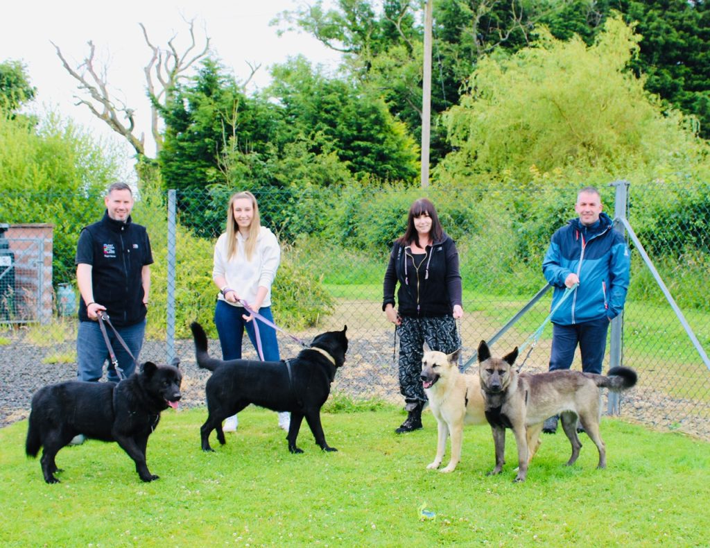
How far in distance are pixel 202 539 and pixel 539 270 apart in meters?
5.95

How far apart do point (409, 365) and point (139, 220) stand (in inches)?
293

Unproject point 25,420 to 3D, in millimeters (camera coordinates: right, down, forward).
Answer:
(-3056, 1359, 5934)

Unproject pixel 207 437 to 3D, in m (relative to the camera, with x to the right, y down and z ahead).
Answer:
(-1.16, 1.28, 5.03)

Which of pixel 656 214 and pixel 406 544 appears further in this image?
pixel 656 214

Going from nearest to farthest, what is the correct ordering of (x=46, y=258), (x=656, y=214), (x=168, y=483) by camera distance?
(x=168, y=483) → (x=656, y=214) → (x=46, y=258)

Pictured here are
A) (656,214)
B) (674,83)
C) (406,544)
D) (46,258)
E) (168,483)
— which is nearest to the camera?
(406,544)

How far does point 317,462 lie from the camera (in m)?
4.77

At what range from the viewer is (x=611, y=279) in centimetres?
521

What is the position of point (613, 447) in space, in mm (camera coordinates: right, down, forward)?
(2058, 1380, 5086)

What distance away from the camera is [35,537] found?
346 cm

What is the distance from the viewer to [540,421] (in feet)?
15.2

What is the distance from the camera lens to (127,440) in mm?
4258

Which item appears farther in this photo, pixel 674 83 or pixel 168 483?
pixel 674 83

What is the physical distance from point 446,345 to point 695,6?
1286 inches

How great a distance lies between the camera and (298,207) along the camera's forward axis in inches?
297

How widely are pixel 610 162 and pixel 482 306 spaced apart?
12771 millimetres

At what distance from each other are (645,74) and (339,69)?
14433 millimetres

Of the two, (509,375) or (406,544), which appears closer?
(406,544)

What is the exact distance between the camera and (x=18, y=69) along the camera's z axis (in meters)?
28.9

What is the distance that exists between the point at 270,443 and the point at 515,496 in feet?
6.96

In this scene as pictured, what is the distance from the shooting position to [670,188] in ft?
24.9

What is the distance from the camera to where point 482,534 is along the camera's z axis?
11.6 ft
